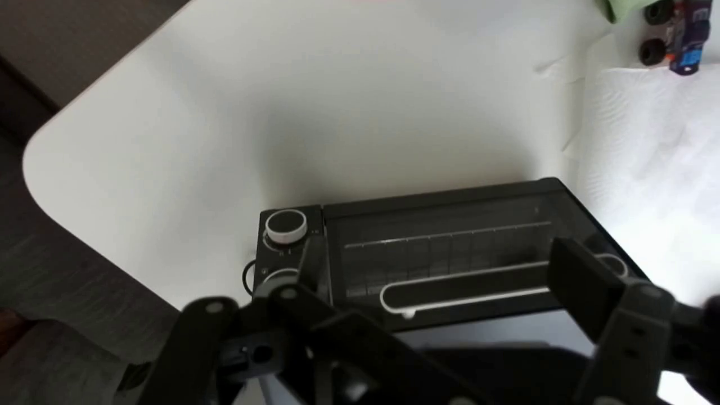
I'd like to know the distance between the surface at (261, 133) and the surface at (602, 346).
Roughly 419 mm.
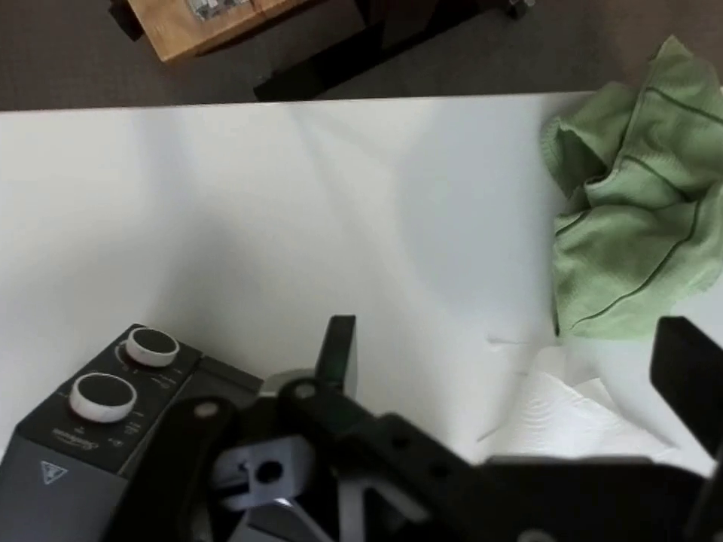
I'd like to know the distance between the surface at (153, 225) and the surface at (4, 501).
Roughly 268 mm.
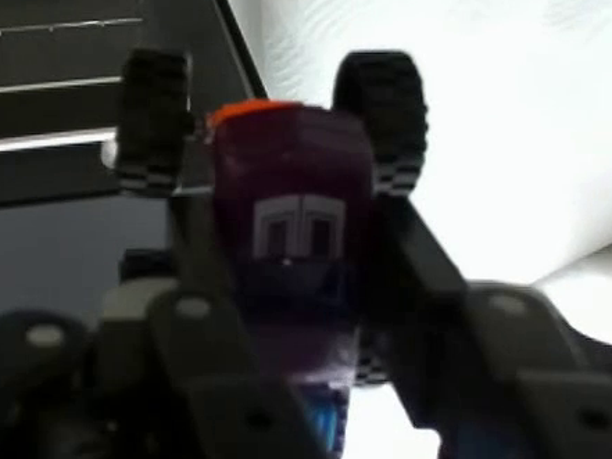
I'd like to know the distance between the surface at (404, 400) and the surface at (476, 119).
Roughly 554 mm.
